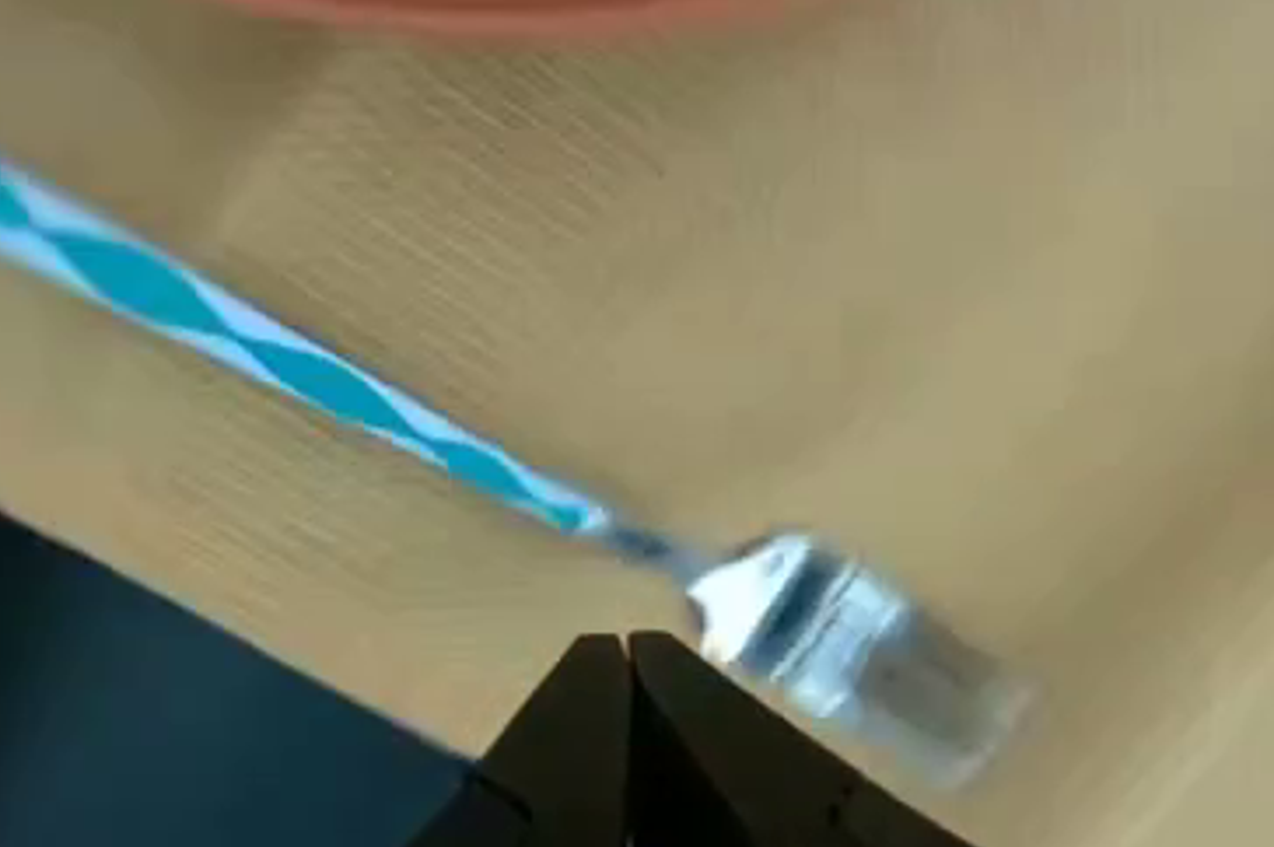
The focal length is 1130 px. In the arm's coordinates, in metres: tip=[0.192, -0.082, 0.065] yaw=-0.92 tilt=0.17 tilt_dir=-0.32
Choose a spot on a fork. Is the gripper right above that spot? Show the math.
Fork: at (400, 425)
Where the gripper would land: (519, 493)
Gap right in the image ≈ -0.018 m
Gap up in the image ≈ 0.011 m
Image right, in the arm's axes = (cos(yaw), sin(yaw)) = (cos(-0.92), sin(-0.92)) = (0.606, -0.796)
Image up, in the arm's axes = (-sin(yaw), cos(yaw)) = (0.796, 0.606)
Move = gap right × image right + gap up × image up = -0.018 × (0.606, -0.796) + 0.011 × (0.796, 0.606) = (-0.002, 0.021) m
Target = tip + move = (0.192, -0.082) + (-0.002, 0.021) = (0.190, -0.061) m
Distance to move = √((-0.002)² + 0.021²) = 0.021 m
Lined up (within 0.02 m)? 0.021 ≥ 0.02, so no
